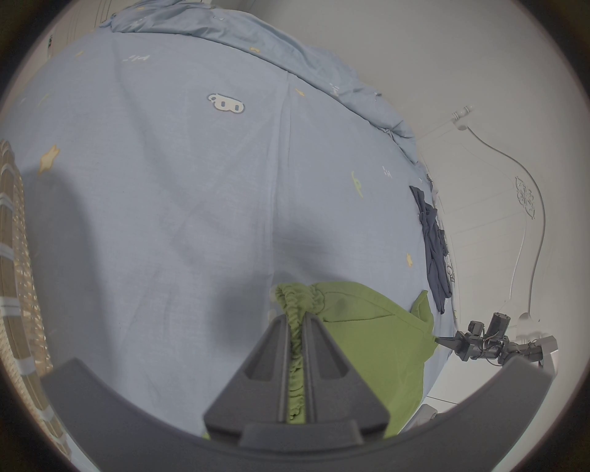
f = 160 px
- The point at [411, 287] or the point at [220, 348], which one's closer?
- The point at [220, 348]
- Next: the point at [310, 233] or the point at [434, 175], which is closer to the camera?
- The point at [310, 233]
- Out of the point at [184, 359] and the point at [232, 104], which is closer in?
- The point at [184, 359]
- Based on this photo, what's the distance between the point at [411, 287] and the point at [266, 264]? In centimeters, please.
- 33.9 cm
